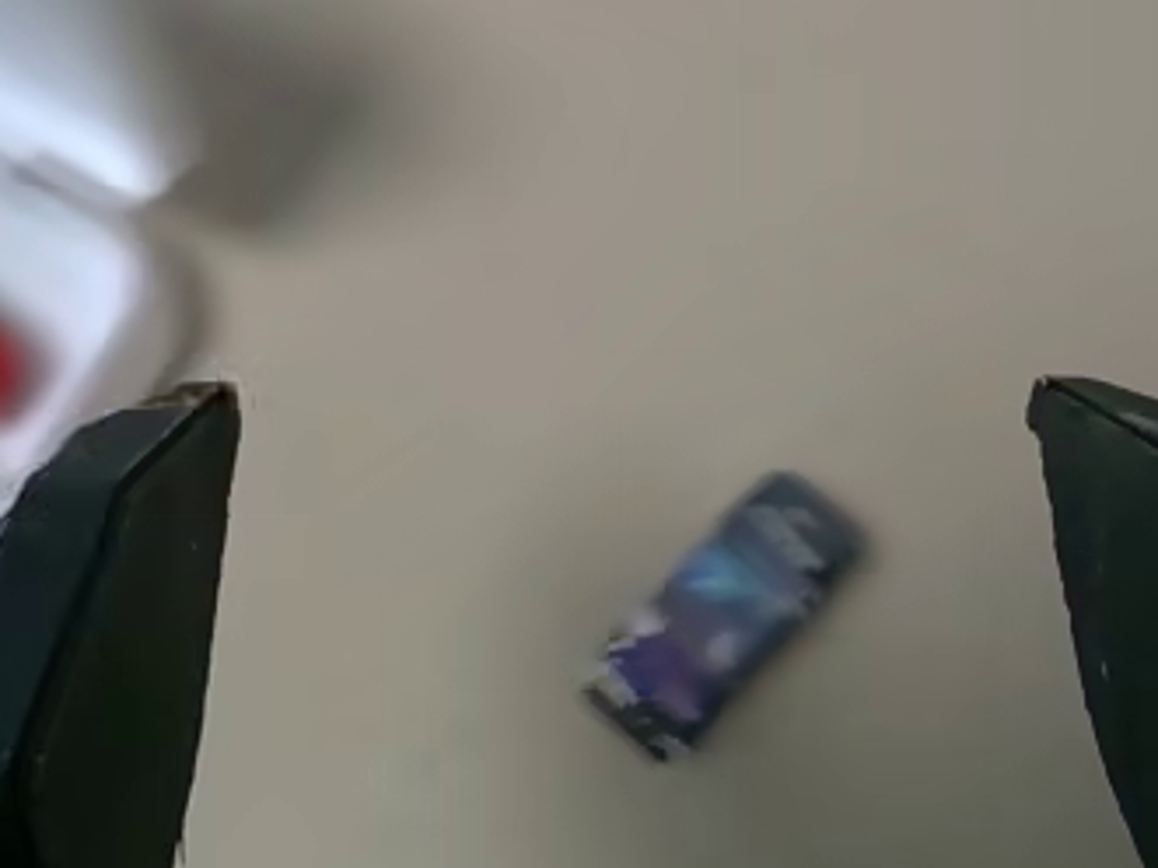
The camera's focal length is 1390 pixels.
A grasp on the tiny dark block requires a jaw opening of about 19 mm.
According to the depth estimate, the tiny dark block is 187 mm from the camera.
